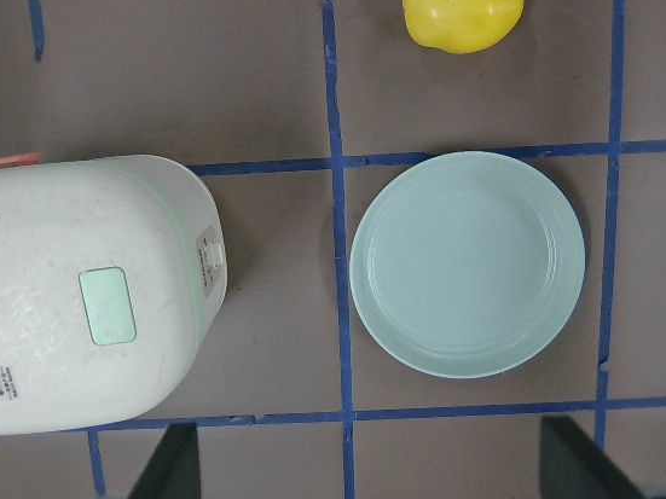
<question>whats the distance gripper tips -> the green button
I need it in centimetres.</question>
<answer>21.2</answer>
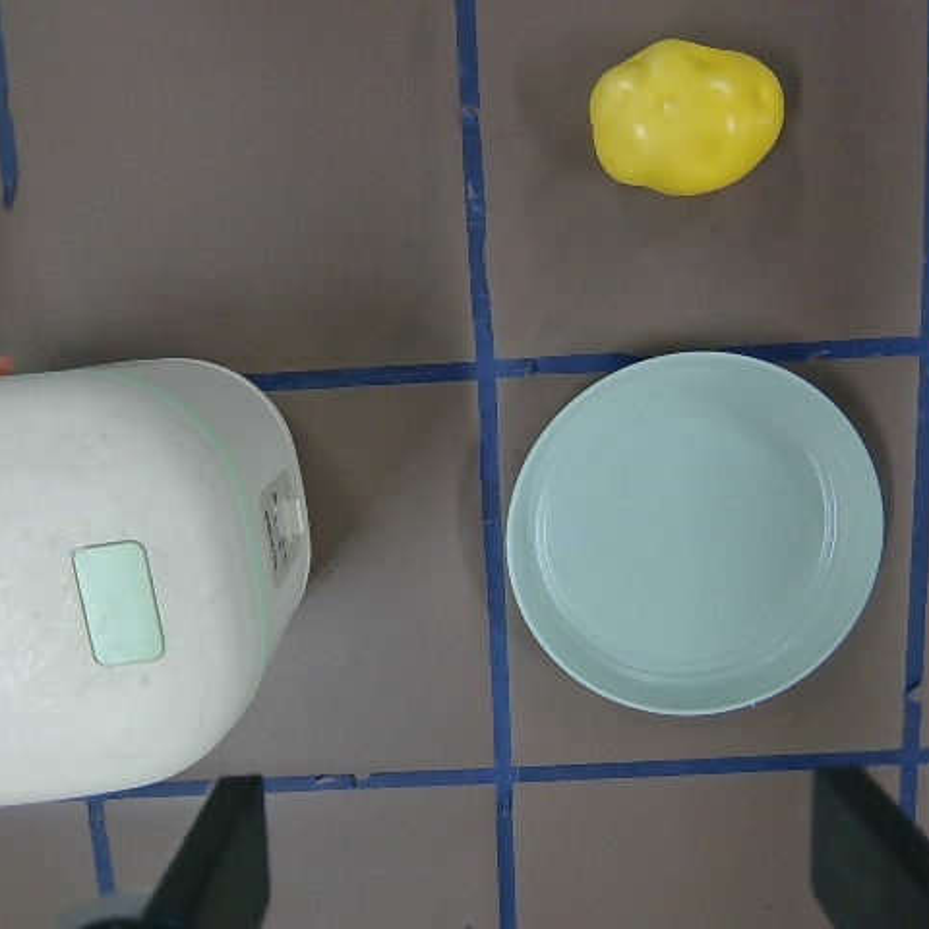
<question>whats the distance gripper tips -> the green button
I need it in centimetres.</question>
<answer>21.2</answer>
